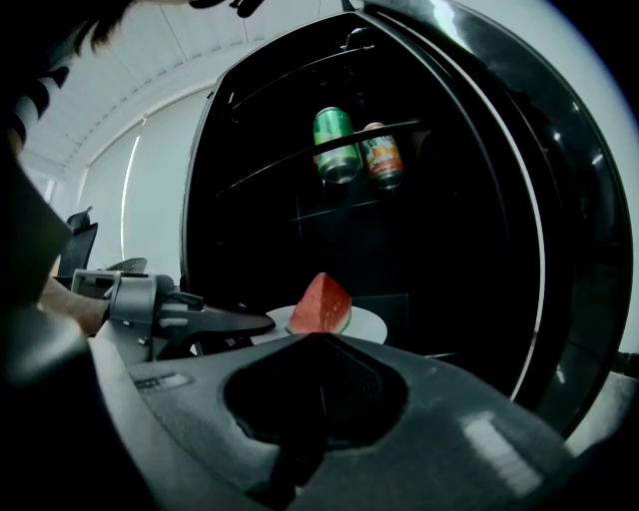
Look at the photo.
[request] how far away is pixel (416, 127) from the camera in this shot
Measure in mm.
[reply] 105
[request] Distance between pixel (181, 247) and pixel (255, 323) please
Measure in mm.
[reply] 157
[request] Distance of pixel (384, 128) from camera < 60 mm?
[reply] no
[request] Tell me the distance from the viewpoint to pixel (255, 323). Measure in mm.
[reply] 128
[request] what is distance of pixel (386, 169) to the camera
Measure in mm.
[reply] 208
[request] the camera and pixel (357, 296) less than 160 mm apart?
[reply] no
[request] What's the depth of pixel (181, 247) in this frame, in mm?
[reply] 166
